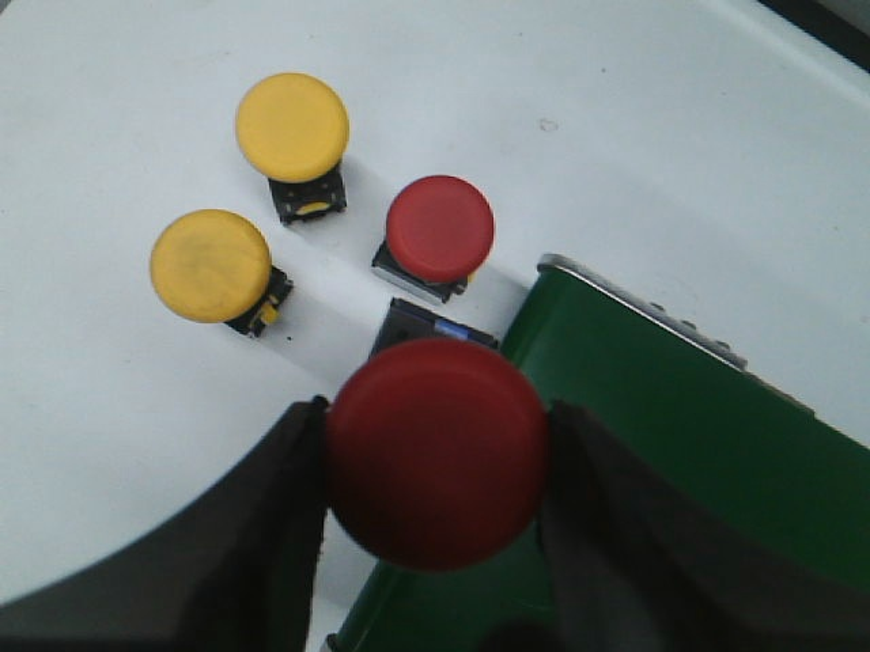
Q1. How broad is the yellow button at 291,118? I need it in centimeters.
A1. Looks like 3.7 centimeters.

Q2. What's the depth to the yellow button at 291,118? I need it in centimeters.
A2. The camera is 22.8 centimeters from the yellow button at 291,118.

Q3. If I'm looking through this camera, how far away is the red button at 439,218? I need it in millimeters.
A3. I'd estimate 230 millimeters.

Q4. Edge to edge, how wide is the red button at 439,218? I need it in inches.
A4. It's about 1.4 inches across.

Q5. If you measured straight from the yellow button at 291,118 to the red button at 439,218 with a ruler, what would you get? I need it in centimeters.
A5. Approximately 6.1 centimeters.

